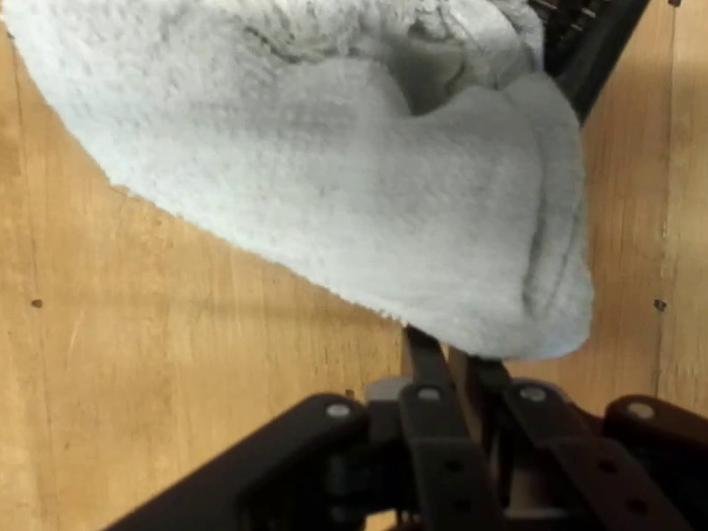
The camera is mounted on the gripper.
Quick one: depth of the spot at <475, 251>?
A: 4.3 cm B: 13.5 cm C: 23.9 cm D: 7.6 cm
B
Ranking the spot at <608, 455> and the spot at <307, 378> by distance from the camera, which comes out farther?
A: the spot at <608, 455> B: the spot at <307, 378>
B
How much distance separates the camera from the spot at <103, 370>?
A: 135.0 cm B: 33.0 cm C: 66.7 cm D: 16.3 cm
B
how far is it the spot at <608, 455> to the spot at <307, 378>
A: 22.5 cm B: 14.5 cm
A
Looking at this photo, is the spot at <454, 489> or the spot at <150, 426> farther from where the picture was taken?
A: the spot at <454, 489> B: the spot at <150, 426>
B
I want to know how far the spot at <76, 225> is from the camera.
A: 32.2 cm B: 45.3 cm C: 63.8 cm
A
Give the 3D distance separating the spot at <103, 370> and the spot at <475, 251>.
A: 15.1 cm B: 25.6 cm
B
